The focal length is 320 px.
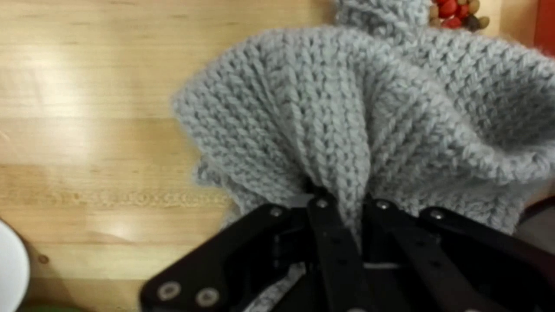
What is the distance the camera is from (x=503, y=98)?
5.14 inches

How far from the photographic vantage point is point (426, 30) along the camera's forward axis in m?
0.131

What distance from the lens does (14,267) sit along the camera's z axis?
0.182 metres

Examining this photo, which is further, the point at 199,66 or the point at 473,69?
the point at 199,66

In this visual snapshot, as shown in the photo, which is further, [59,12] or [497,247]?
[59,12]

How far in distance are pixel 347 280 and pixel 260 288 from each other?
0.043 meters

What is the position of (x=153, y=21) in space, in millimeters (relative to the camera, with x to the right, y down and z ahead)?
(-58, -63, 147)

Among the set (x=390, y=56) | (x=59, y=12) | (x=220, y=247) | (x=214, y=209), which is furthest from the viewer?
(x=214, y=209)

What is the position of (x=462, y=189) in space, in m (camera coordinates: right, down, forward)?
(0.077, 0.014, 0.134)

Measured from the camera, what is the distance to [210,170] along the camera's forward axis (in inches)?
6.01

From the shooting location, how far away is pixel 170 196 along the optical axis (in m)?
0.182

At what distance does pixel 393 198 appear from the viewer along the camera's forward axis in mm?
142

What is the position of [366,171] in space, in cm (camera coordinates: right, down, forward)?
(3.6, 0.6, 12.8)

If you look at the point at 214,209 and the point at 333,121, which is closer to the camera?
the point at 333,121

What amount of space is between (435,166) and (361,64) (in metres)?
0.051

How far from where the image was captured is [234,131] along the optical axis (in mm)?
136

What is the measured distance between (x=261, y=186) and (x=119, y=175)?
0.288 ft

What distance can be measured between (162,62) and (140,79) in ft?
0.049

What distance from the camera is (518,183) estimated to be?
0.126m

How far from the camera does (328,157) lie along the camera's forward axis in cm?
12.7

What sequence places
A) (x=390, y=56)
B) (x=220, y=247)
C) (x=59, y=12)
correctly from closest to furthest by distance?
(x=220, y=247)
(x=390, y=56)
(x=59, y=12)

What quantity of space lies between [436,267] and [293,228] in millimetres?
50

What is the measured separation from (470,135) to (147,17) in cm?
14.7
